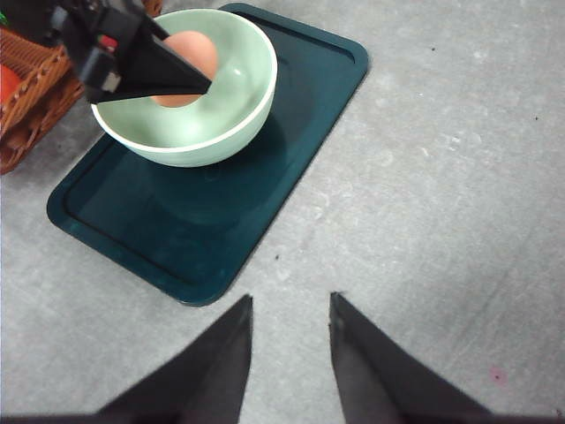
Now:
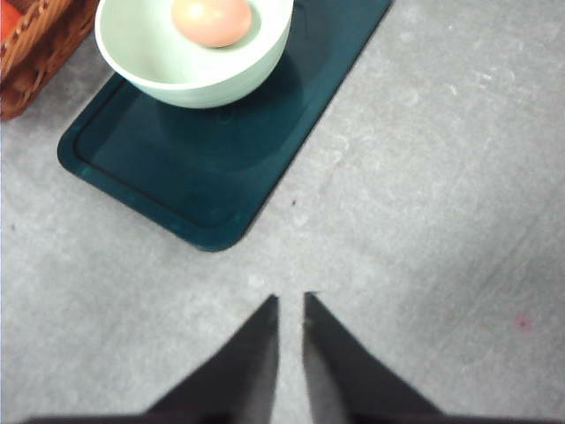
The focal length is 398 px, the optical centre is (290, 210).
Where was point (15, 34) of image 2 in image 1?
[13, 99]
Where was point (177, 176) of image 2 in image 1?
[163, 231]
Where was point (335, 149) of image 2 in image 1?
[316, 206]
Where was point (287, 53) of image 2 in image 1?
[271, 117]
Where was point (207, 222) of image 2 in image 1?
[192, 276]
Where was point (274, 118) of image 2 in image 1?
[258, 176]
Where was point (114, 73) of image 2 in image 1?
[105, 133]
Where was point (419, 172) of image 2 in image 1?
[396, 228]
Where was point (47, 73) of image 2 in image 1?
[40, 132]
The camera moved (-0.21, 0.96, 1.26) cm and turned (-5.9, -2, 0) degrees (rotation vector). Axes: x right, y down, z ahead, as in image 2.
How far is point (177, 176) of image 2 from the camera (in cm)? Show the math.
In image 1: (163, 231)
Lens distortion: small
Corrected for the turn = (163, 231) rotated by (5.9, 2, 0) degrees = (178, 190)
Parallax in y = 190 - 176 = 14 px
Pixels from centre = 190 - 210 = -20 px
Depth = (focal length * move down - pixels from centre * move ahead) / parallax = (398 * 0.96 - (-20) * 1.26) / 14 = (382.08 - (-25.2)) / 14 = 407.28 / 14 = 29.1 cm
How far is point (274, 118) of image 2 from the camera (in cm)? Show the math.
In image 1: (258, 176)
Lens distortion: small
Corrected for the turn = (258, 176) rotated by (5.9, 2, 0) degrees = (272, 134)
Parallax in y = 134 - 118 = 16 px
Pixels from centre = 134 - 210 = -76 px
Depth = (focal length * move down - pixels from centre * move ahead) / parallax = (398 * 0.96 - (-76) * 1.26) / 16 = (382.08 - (-95.76)) / 16 = 477.84 / 16 = 29.9 cm
